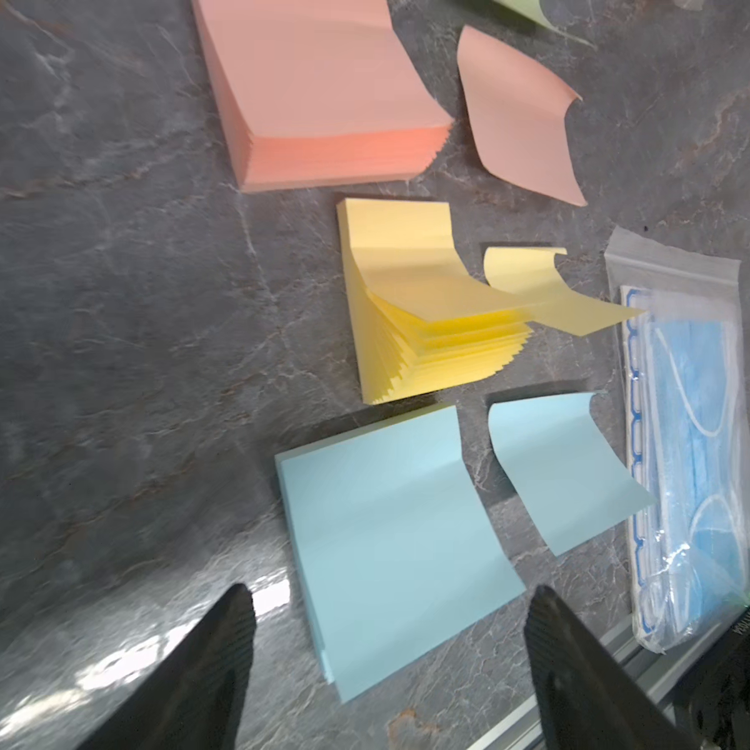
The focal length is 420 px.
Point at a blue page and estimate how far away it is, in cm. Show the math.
Position in the image: (405, 569)
Edge pixels: (302, 581), (484, 511)
Size in the image = √((484 - 302)² + (581 - 511)²) = 195 px
Actual size ≈ 7.7 cm
Distance from the camera = focal length × actual size / size in the image = 420 × 7.7 / 195 = 16.6 cm
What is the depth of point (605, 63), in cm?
25.7
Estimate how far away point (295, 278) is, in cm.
15.9
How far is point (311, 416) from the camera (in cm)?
16.0
